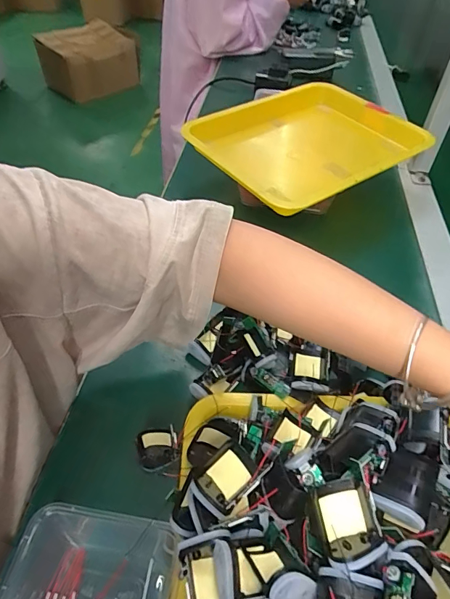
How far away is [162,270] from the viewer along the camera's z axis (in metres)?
0.260

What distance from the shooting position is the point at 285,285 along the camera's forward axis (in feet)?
0.872

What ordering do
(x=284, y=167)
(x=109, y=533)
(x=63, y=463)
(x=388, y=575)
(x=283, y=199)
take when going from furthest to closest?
1. (x=284, y=167)
2. (x=283, y=199)
3. (x=63, y=463)
4. (x=109, y=533)
5. (x=388, y=575)

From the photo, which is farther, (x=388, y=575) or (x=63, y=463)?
(x=63, y=463)

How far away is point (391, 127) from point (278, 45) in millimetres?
611

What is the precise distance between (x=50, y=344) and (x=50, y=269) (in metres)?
0.078

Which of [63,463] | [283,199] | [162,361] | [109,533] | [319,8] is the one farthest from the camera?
[319,8]

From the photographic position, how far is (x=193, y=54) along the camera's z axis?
3.507ft

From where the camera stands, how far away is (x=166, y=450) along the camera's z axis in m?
0.368

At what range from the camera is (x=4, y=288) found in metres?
0.246

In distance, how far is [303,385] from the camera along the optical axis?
1.226 feet

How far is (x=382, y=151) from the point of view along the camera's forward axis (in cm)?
66.9

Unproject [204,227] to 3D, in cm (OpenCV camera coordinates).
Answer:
(-1.4, -4.9, 27.3)

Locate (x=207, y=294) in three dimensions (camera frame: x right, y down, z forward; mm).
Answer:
(-13, -3, 287)

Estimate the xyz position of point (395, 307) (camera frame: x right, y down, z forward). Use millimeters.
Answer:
(108, 5, 257)

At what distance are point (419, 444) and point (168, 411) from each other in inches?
9.27

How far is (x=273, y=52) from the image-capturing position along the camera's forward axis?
1089 mm

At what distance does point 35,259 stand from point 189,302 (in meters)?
0.106

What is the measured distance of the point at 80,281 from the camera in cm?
25.4

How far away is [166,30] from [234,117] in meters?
0.681

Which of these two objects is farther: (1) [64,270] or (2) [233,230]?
(2) [233,230]

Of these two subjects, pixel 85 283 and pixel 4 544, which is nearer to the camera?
pixel 85 283

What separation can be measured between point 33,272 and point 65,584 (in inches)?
9.29
